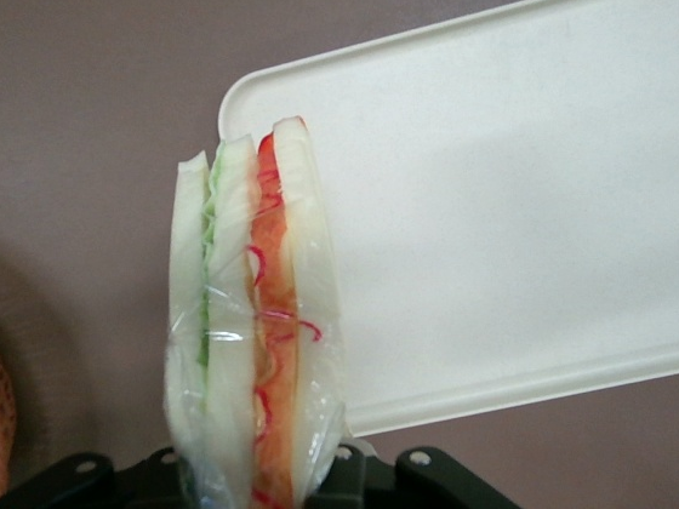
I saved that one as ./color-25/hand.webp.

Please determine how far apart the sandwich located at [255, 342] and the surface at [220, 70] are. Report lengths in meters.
0.250
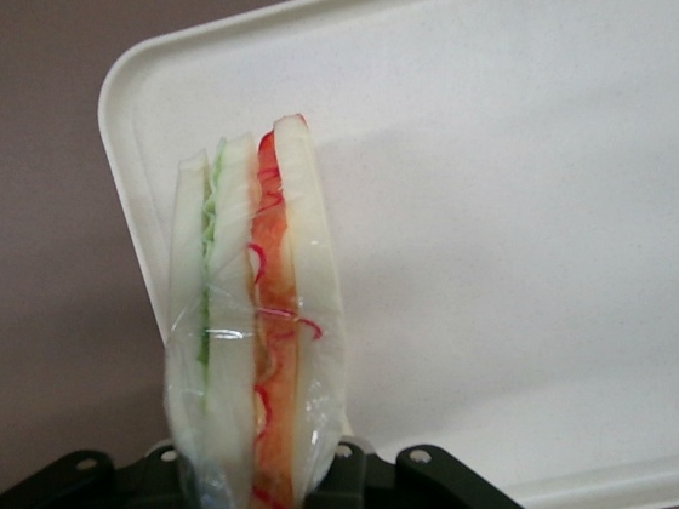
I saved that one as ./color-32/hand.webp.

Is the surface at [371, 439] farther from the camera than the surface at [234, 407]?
Yes.
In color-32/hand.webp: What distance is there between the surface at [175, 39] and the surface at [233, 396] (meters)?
0.169
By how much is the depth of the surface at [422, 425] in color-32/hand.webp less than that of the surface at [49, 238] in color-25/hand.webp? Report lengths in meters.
0.100
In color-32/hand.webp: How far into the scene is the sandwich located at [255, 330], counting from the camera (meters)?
0.122
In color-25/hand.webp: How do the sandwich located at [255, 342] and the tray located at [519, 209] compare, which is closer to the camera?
sandwich
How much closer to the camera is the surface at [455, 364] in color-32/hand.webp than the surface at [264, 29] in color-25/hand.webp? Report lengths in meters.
0.075
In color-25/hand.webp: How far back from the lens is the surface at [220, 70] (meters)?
0.314
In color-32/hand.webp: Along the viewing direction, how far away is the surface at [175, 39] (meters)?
0.208
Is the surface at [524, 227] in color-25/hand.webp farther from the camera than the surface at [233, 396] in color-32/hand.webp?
Yes.
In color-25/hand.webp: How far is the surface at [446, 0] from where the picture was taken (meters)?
0.302
